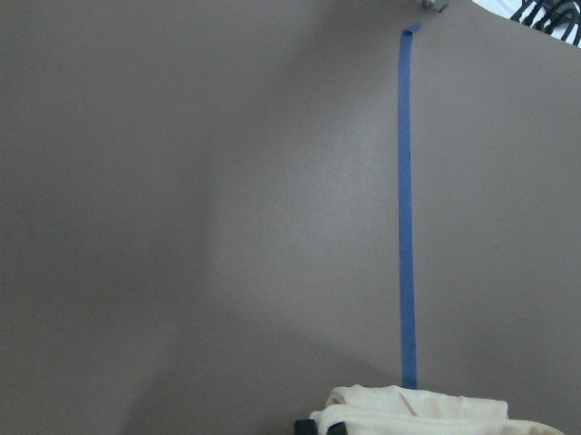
Please tell me the depth of the surface at (23, 373) as seen from the camera. (in millimetres) A rough figure will do. Reply in plain English.
Answer:
I'd say 189mm.
Given 740mm, is the surface at (477, 33) nearer the camera than that? (yes/no)
Answer:
yes
Distance, the surface at (477, 33) to the surface at (527, 410) in millimetres? A rough figure will do. Reply in plain English.
Answer:
Estimated: 294mm.
Distance from camera: which is greater, the surface at (83, 186) or the surface at (565, 358)? Reply in plain English.
Answer:
The more distant is the surface at (565, 358).
